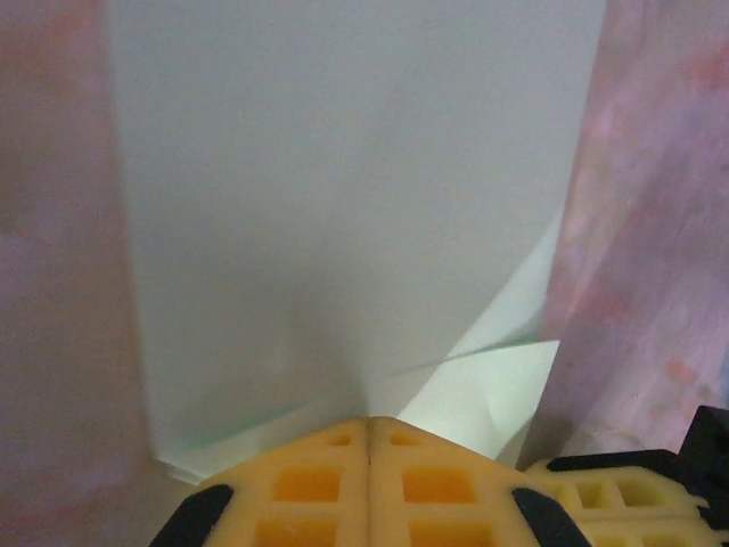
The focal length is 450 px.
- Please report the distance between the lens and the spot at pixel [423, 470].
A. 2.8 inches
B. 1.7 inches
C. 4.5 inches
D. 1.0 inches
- A. 2.8 inches
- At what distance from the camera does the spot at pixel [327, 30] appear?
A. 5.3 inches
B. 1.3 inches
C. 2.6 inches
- C. 2.6 inches
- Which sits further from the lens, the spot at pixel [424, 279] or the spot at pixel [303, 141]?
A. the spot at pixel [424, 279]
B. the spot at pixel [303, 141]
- A. the spot at pixel [424, 279]
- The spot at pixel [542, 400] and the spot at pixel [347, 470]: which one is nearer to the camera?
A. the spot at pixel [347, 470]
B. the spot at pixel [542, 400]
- A. the spot at pixel [347, 470]
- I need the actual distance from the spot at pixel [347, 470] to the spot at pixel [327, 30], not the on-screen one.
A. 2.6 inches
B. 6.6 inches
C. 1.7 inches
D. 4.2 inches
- A. 2.6 inches
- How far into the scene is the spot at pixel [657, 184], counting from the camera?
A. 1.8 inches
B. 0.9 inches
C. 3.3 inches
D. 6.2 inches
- D. 6.2 inches
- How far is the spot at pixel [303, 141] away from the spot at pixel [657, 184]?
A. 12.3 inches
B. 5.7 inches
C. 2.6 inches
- B. 5.7 inches
